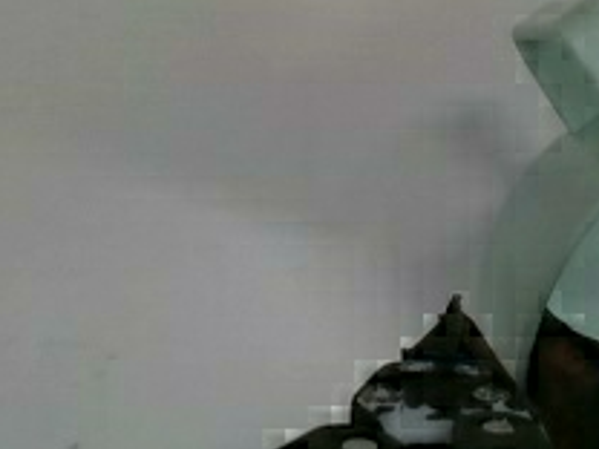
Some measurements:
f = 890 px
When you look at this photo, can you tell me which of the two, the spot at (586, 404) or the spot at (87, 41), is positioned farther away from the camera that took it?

The spot at (87, 41).

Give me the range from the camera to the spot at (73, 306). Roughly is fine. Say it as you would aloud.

Twenty-two centimetres.

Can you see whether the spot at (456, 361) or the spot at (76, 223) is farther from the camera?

The spot at (76, 223).

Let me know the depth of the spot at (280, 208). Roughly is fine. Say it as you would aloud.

Twenty-two centimetres.

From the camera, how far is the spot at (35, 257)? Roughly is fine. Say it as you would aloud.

Twenty-two centimetres.

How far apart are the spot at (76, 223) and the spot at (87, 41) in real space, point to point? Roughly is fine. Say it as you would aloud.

Four centimetres.

